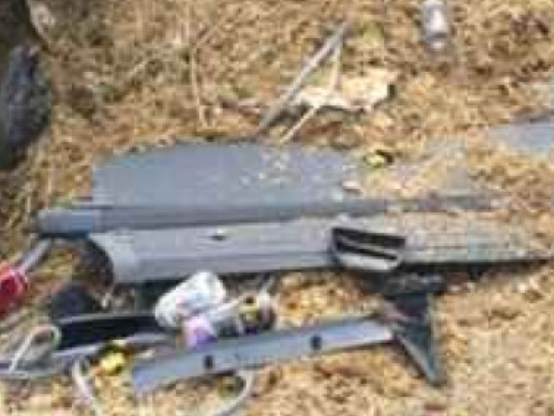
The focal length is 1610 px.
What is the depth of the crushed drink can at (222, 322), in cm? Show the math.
Edges: (180, 334), (276, 308)
Physical span ≈ 26.1 cm
Span in pixels = √((276 − 180)² + (334 − 308)²) = 99 px
Distance from the camera = focal length × physical span / span in pixels = 1610 × 26.1 / 99 = 424.5 cm
